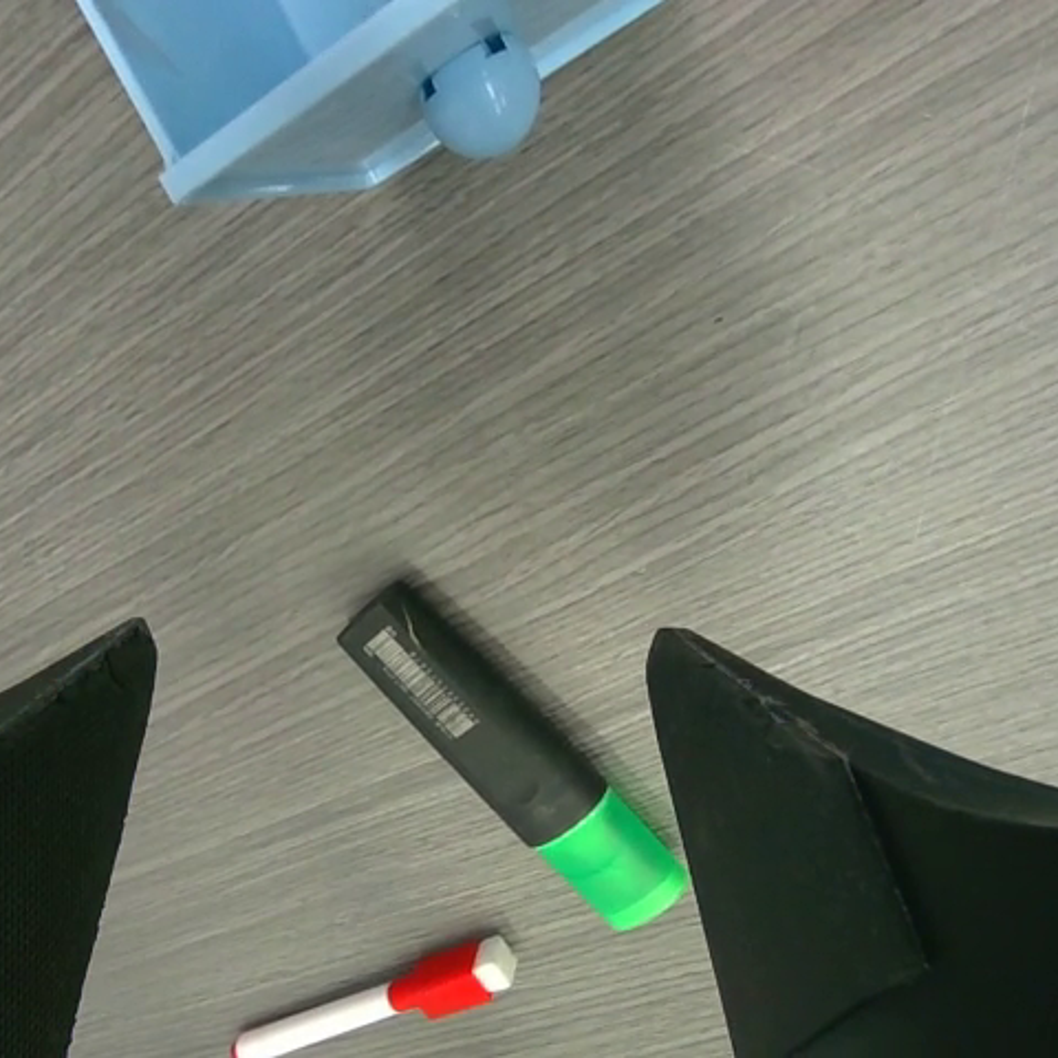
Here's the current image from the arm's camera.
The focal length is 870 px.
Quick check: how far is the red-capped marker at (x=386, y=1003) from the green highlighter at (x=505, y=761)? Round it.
10 centimeters.

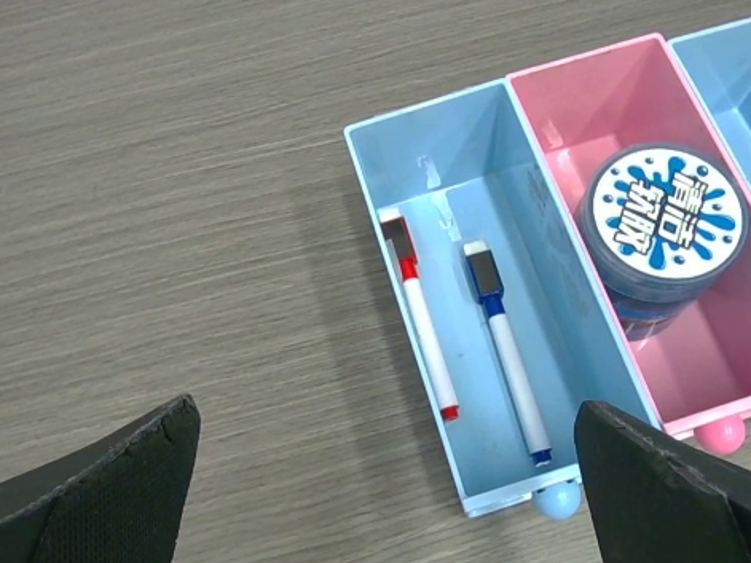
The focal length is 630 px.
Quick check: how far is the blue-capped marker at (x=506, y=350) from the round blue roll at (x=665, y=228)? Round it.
9 centimeters.

